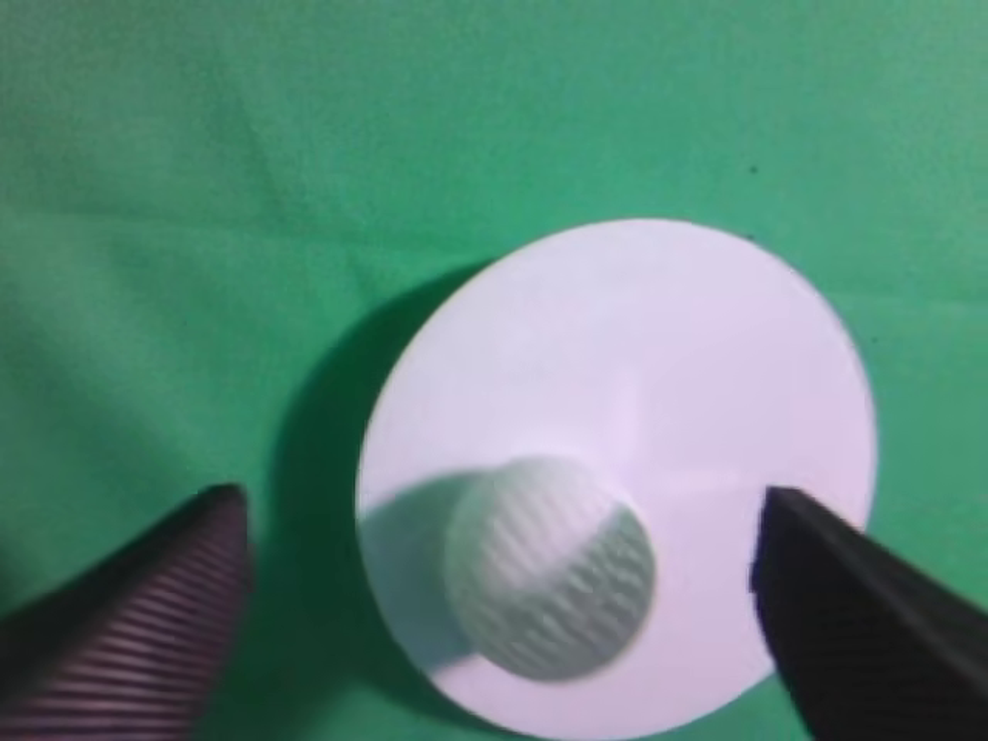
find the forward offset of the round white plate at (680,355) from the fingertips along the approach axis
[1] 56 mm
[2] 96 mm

[1] 56 mm

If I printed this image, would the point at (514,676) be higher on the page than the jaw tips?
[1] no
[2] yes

[1] no

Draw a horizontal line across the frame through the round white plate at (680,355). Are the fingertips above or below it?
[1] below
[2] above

[1] below

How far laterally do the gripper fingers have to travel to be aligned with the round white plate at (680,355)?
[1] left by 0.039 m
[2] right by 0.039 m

[2] right by 0.039 m

